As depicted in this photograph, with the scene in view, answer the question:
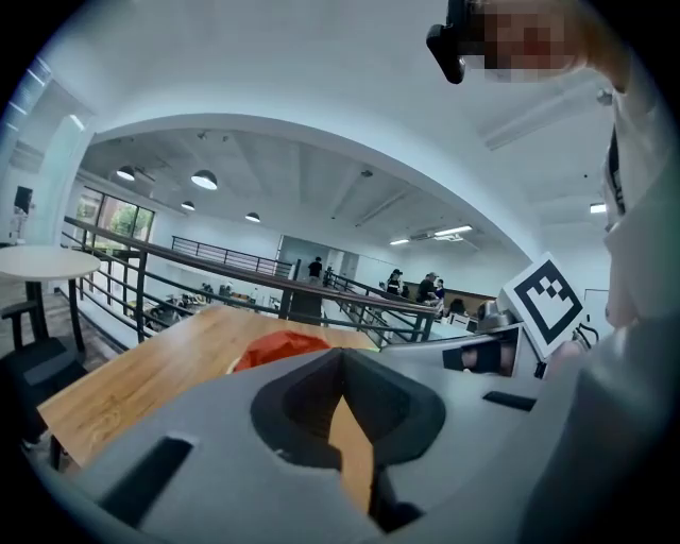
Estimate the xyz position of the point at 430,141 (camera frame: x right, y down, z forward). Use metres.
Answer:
(0.975, -1.363, 1.299)

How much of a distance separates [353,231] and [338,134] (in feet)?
18.246

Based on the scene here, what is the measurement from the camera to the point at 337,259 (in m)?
6.516

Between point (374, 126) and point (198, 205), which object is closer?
point (374, 126)

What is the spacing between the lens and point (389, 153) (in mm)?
1156

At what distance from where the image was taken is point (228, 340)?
1.849 feet

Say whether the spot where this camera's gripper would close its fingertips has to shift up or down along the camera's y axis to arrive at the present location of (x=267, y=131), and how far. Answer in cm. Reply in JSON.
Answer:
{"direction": "up", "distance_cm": 125.4}

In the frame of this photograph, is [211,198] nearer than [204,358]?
No

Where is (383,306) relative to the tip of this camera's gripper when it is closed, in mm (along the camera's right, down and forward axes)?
(346, 244, 1141)

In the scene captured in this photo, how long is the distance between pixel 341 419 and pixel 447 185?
75.42 inches

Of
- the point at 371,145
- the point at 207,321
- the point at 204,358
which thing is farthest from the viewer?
the point at 371,145

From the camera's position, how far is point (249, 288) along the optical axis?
6.365 m

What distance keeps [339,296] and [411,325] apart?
3.311 feet

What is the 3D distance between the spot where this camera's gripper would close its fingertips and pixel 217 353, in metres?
0.622

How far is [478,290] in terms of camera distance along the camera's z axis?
394.5cm

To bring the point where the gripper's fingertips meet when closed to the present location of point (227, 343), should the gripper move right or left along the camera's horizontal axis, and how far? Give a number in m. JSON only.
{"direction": "left", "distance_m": 0.459}

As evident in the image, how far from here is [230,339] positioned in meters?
0.576

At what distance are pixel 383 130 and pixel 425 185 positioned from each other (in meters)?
0.668

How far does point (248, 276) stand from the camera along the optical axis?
1.016 m

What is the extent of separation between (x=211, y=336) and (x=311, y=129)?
4.942 feet

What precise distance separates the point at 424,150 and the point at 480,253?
4.663 m

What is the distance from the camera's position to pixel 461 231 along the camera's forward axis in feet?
11.836

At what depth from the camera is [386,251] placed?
677.0 centimetres

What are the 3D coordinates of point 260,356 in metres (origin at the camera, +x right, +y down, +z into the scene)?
(-0.132, 0.146, 0.235)

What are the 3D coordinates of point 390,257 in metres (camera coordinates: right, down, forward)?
(2.249, -0.531, 6.829)

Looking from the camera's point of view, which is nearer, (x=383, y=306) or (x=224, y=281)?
(x=383, y=306)

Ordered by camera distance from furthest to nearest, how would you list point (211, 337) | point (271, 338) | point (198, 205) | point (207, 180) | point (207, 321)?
point (198, 205), point (207, 180), point (207, 321), point (211, 337), point (271, 338)
